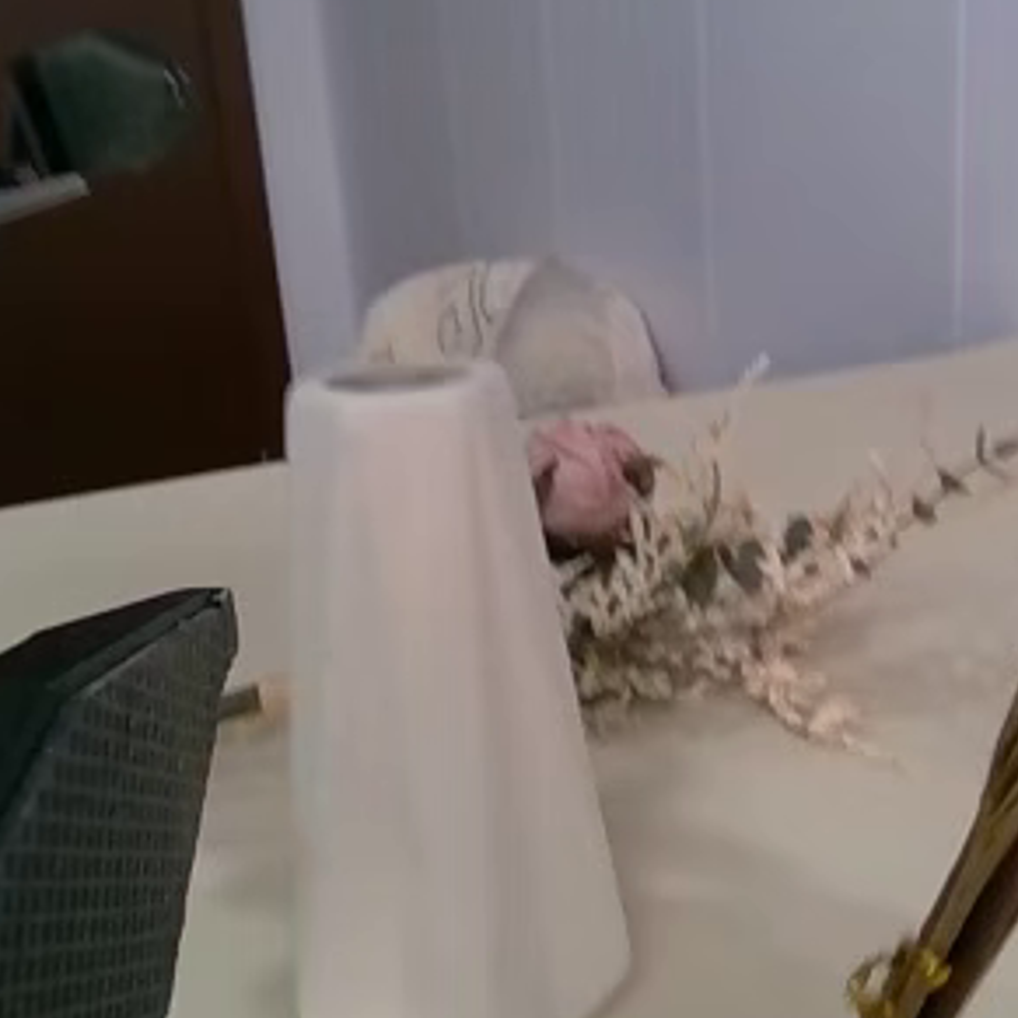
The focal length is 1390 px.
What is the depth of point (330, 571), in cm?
27.5
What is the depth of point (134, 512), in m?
0.720
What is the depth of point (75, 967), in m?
0.071
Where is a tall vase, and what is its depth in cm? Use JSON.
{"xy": [460, 949], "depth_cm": 28.9}
